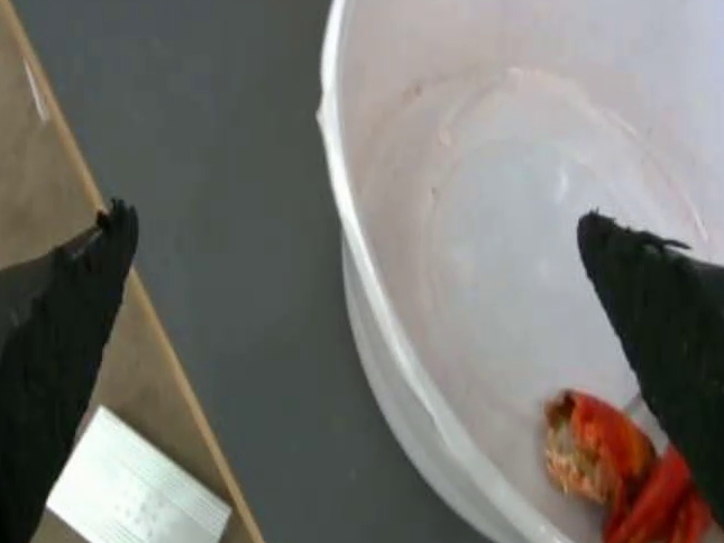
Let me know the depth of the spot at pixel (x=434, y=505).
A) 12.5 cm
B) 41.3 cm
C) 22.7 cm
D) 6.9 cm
C
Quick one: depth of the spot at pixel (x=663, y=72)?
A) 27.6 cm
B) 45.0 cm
A
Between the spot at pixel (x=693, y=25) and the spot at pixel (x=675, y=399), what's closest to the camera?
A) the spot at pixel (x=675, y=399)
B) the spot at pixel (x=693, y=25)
A
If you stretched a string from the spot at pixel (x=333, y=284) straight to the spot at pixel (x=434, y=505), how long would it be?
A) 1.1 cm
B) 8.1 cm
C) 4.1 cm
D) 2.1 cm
B
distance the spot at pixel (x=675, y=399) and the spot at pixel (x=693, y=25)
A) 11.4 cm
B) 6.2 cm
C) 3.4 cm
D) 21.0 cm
D
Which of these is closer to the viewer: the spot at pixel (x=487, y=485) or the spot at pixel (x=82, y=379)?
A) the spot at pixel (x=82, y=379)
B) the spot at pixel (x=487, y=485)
A
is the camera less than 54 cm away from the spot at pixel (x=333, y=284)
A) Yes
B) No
A
